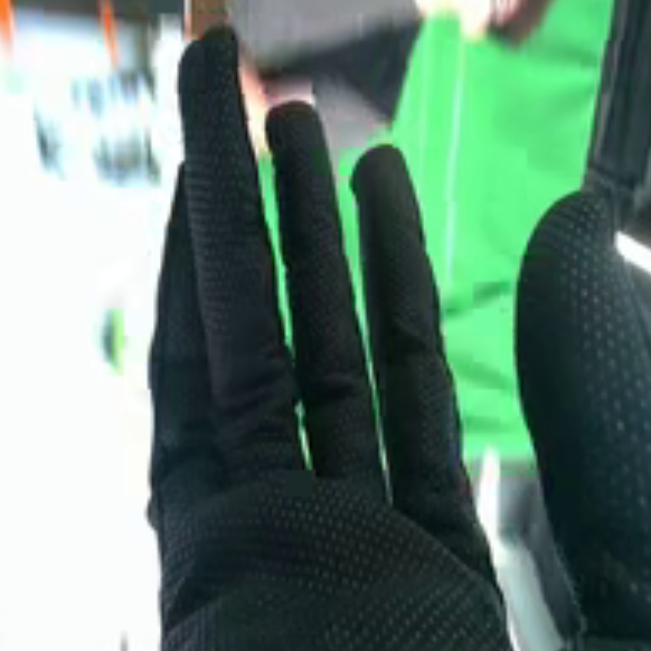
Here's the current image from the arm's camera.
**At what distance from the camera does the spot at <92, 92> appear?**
I'd say 24.0 cm.

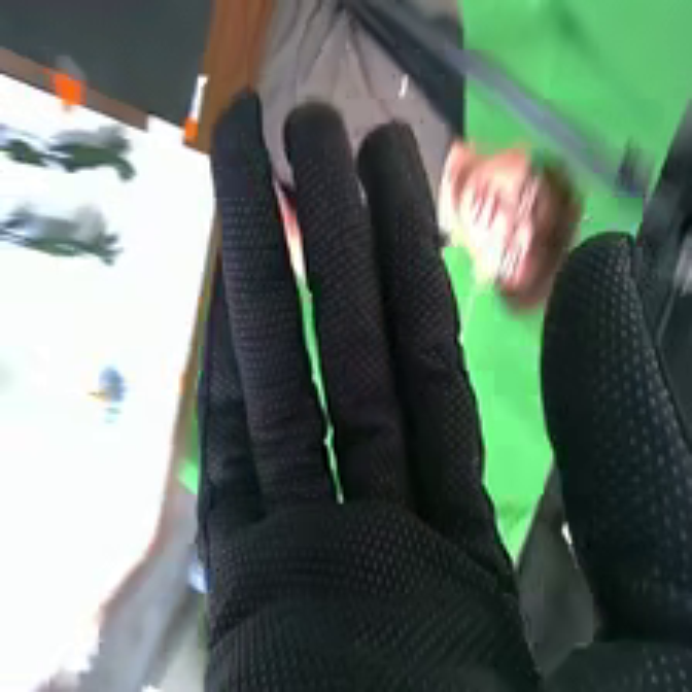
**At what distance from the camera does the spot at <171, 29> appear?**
I'd say 28.6 cm.

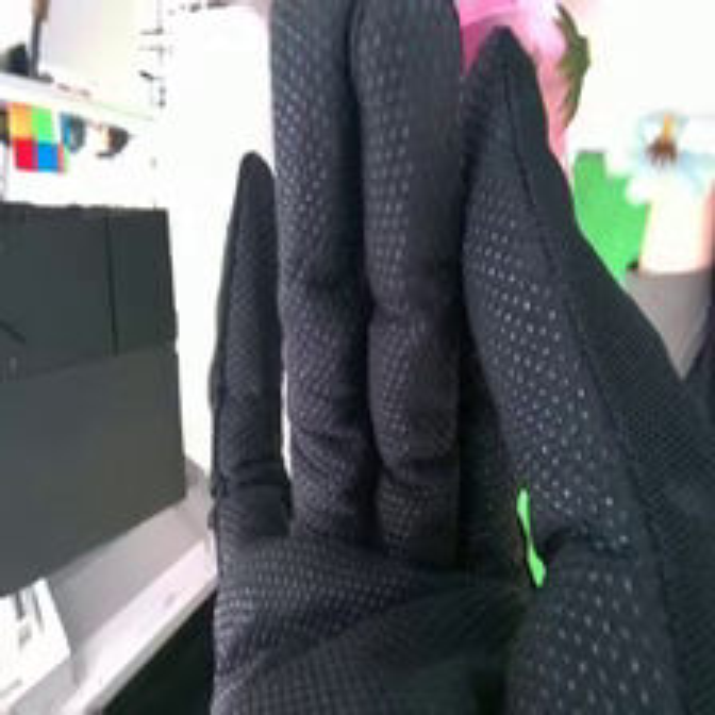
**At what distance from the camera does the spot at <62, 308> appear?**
I'd say 60.8 cm.

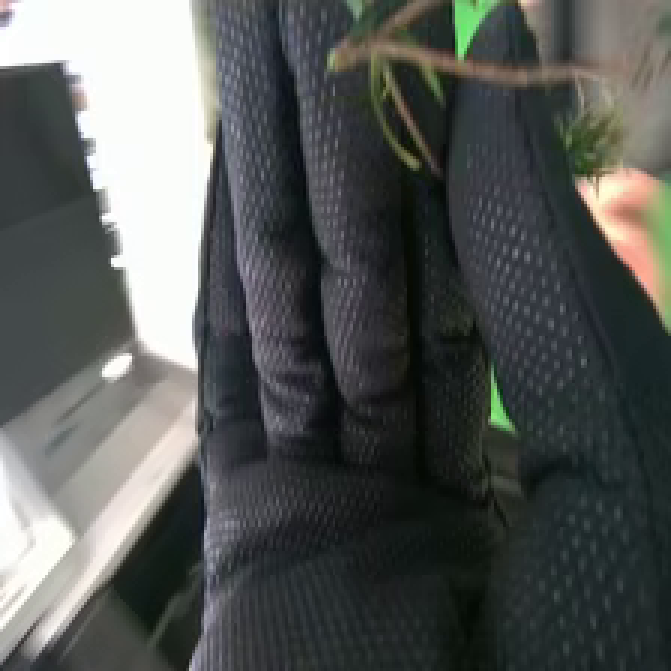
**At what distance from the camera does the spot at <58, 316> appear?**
I'd say 71.9 cm.

